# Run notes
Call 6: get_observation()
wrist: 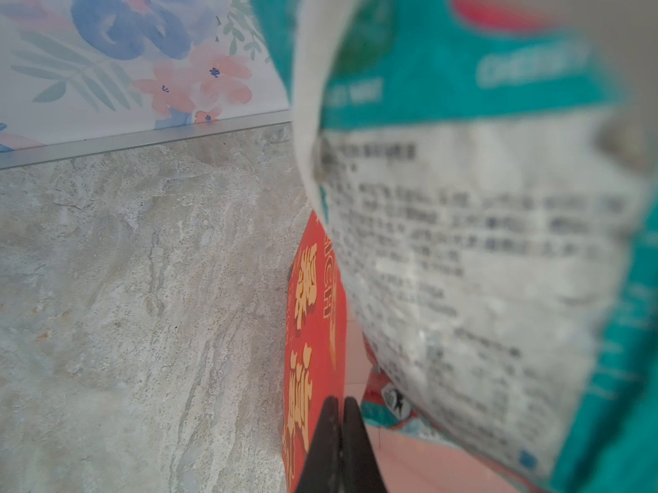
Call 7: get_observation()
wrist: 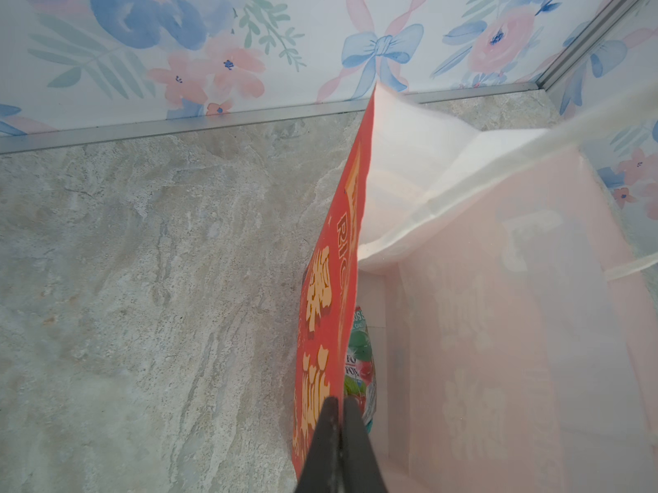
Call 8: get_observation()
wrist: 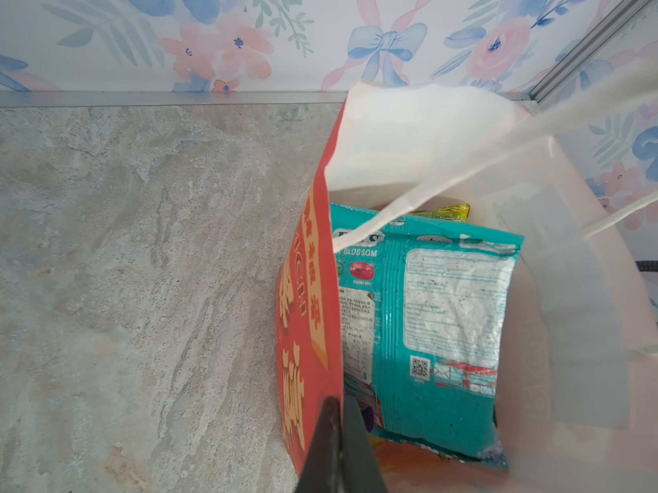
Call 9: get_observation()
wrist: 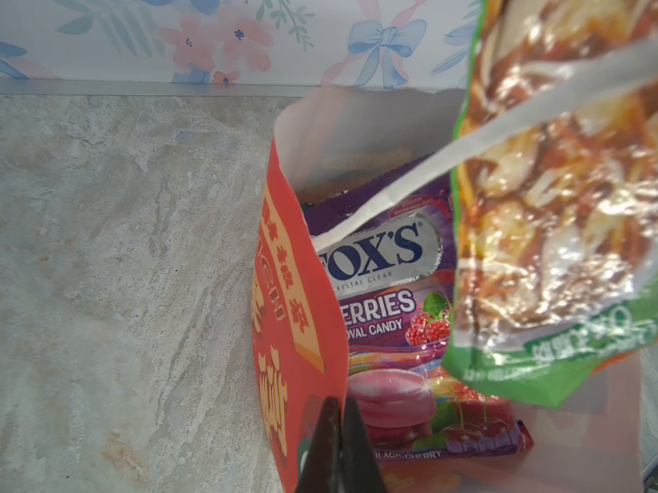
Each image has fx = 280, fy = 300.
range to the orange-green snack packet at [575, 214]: 6.4 centimeters
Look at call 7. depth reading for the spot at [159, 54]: 34.7 centimeters
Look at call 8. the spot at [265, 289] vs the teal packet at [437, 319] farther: the spot at [265, 289]
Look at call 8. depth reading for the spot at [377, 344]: 16.7 centimeters
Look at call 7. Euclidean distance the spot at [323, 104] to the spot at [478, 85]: 38.3 centimeters
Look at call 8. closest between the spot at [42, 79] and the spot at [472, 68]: the spot at [42, 79]
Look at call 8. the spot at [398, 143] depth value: 15.6 centimeters
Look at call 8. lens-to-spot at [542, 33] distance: 54.8 centimeters
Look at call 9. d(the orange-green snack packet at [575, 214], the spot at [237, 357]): 32.4 centimeters
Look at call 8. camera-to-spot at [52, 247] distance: 30.9 centimeters
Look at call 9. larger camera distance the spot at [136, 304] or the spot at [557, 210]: the spot at [136, 304]
